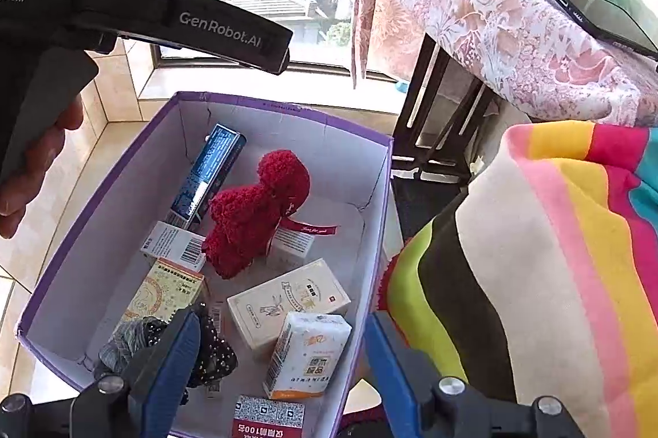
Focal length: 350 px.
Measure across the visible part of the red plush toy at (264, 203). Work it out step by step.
Real size ≈ 13.1 cm
Opposite edges: (205, 252), (306, 169)
Size in the image = √((306 - 205)² + (252 - 169)²) = 131 px
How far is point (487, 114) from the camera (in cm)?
84.7
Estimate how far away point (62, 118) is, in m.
0.124
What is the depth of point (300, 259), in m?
0.340
